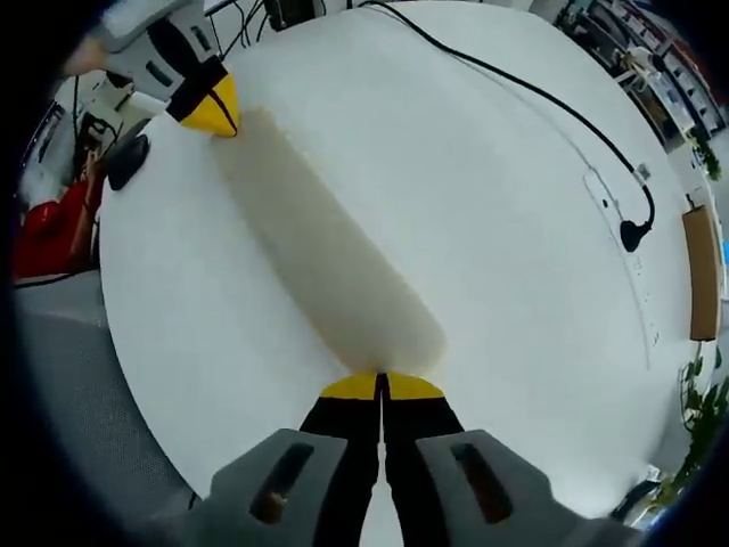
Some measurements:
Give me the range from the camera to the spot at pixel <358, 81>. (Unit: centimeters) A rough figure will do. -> It's roughly 19 centimeters from the lens.
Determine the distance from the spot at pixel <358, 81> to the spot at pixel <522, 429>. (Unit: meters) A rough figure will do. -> Roughly 0.35 meters.
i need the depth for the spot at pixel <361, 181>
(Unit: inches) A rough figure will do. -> Roughly 7 inches.
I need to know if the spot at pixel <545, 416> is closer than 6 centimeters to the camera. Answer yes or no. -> no
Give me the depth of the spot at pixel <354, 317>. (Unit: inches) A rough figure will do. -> Maybe 6 inches.
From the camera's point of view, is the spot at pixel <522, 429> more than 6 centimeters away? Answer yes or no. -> yes
